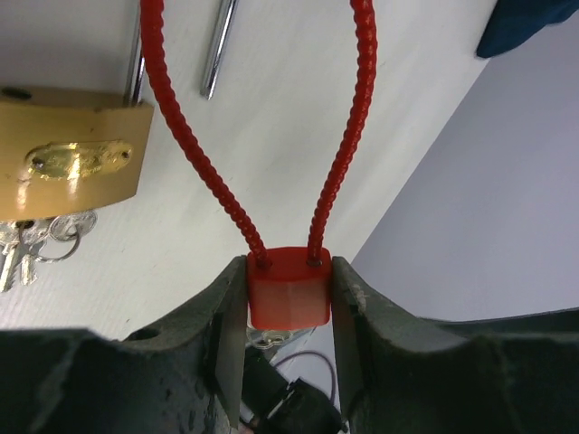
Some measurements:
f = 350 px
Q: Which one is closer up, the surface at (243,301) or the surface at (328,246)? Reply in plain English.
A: The surface at (243,301).
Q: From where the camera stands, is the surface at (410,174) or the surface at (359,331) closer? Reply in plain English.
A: That's the surface at (359,331).
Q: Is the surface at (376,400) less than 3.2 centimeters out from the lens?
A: nope
